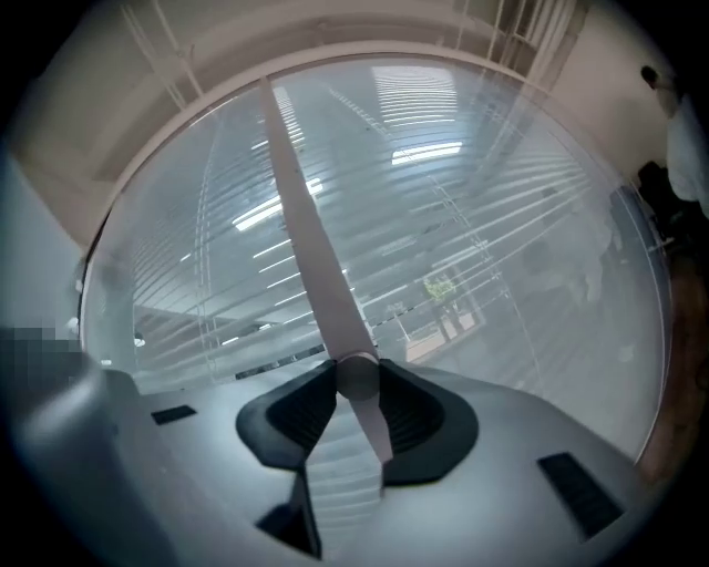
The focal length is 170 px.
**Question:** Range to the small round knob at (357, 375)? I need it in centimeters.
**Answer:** 10.3 cm

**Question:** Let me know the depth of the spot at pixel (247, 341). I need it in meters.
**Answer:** 0.152 m

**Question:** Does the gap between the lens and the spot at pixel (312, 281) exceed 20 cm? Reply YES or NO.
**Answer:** NO

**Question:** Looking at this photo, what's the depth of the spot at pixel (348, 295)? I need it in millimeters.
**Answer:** 124 mm

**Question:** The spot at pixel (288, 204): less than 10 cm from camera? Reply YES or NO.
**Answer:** NO

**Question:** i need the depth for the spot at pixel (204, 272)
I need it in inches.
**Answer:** 6.9 in

